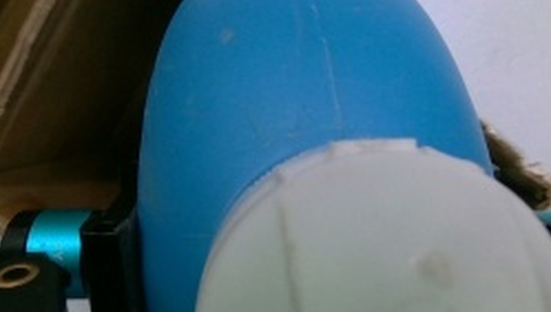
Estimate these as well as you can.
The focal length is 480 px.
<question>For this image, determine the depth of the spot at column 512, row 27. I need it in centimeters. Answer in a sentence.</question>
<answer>From the viewpoint of this photo, the spot at column 512, row 27 is 29.4 cm away.</answer>
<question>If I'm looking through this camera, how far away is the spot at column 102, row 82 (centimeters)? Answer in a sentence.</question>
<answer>The distance from the camera to the spot at column 102, row 82 is 20.4 cm.</answer>
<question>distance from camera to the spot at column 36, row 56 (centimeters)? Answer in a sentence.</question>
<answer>The distance from the camera to the spot at column 36, row 56 is 13.5 cm.</answer>
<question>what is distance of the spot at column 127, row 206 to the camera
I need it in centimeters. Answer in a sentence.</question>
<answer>The spot at column 127, row 206 appears at a camera distance of 9.2 cm.</answer>
